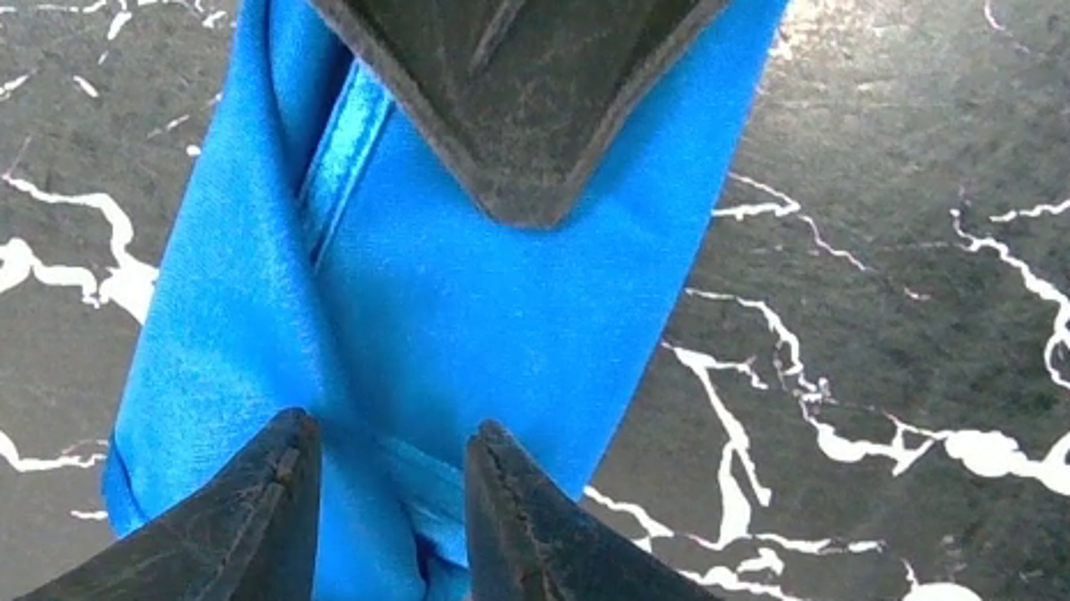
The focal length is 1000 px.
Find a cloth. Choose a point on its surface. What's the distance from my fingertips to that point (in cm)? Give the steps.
Where the fingertips would meet: pixel (387, 432), depth: about 14.9 cm
Cloth: pixel (357, 305), depth: about 16.4 cm
Forward = object depth - fingertip depth = 16.4 - 14.9 = 1.5 cm
Right of the fingertips: about -0.5 cm
Down from the fingertips: about -1.9 cm
Straight-line distance = sqrt(forward^2 + right^2 + down^2) = sqrt(1.5^2 + (-0.5)^2 + (-1.9)^2) = 2.5 cm
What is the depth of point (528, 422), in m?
0.167
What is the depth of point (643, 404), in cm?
18.7
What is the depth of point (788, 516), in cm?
19.1
